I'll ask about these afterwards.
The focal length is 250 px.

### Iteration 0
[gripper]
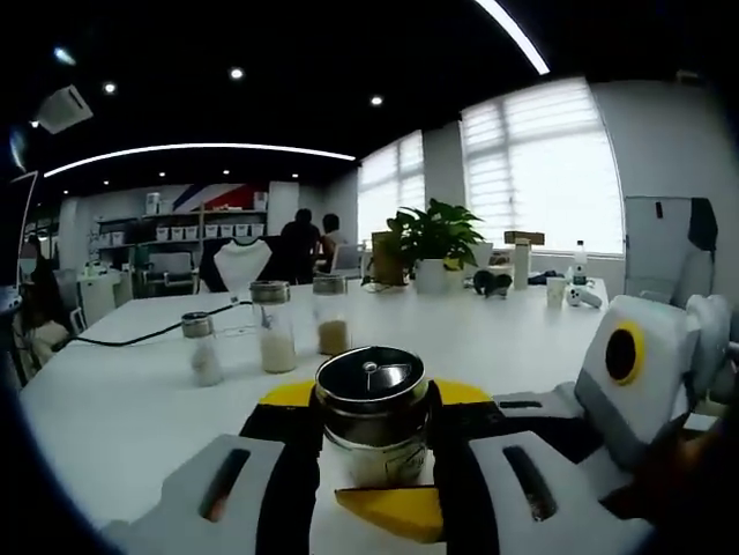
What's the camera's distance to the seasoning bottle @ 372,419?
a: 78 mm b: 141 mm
a
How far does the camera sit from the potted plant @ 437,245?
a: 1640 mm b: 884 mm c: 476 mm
b

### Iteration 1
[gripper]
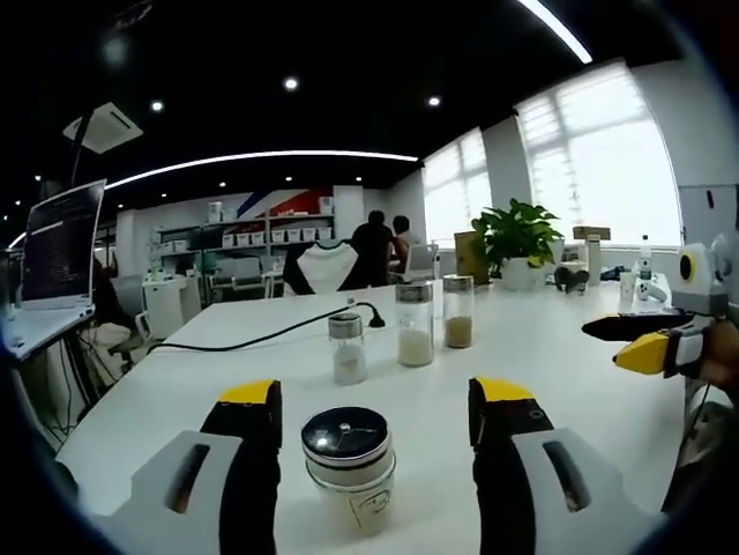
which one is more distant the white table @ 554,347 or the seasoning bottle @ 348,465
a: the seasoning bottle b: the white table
b
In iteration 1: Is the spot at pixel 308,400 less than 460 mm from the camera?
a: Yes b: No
a
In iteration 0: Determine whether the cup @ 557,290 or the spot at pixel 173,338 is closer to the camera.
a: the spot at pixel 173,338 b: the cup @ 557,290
a

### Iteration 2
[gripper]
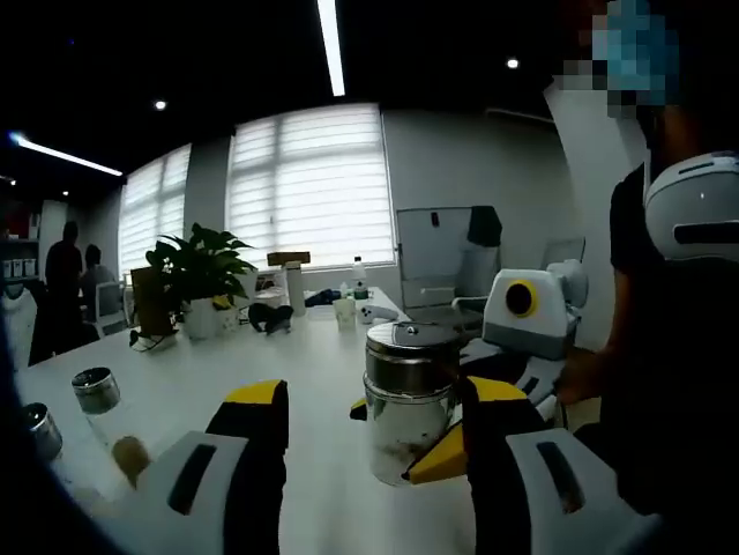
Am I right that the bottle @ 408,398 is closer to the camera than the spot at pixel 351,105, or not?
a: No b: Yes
b
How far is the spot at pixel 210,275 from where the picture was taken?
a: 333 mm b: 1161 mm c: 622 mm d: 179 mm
c
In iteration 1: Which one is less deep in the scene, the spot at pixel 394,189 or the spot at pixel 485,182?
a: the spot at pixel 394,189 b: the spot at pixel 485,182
b
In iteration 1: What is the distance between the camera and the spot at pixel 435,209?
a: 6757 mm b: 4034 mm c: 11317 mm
b

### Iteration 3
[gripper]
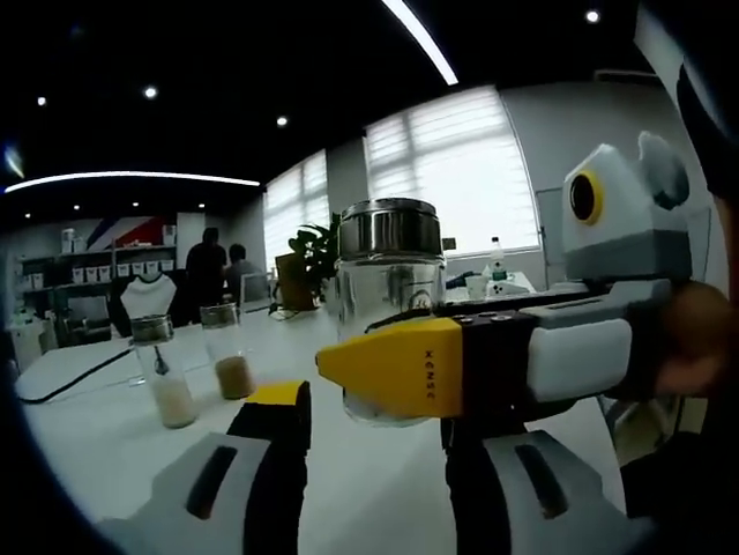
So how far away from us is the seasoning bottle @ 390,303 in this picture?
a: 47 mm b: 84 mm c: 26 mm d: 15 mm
b
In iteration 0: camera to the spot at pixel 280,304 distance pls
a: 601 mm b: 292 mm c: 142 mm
b
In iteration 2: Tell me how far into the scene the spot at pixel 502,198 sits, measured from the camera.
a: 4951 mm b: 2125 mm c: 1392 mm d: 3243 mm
b
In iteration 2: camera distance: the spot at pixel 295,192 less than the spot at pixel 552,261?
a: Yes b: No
b
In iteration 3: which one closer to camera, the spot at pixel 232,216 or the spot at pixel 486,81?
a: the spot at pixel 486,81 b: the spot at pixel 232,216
a
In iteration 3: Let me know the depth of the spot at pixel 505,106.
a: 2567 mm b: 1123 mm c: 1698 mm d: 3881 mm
c
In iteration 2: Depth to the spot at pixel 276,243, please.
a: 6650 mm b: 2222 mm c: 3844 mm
b
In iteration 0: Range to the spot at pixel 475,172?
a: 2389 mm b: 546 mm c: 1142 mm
a
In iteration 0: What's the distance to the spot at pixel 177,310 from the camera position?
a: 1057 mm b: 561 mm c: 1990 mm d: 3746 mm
b
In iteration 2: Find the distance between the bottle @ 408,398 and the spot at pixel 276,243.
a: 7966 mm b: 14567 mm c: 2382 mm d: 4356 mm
c
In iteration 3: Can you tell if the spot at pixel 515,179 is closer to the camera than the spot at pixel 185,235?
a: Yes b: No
a
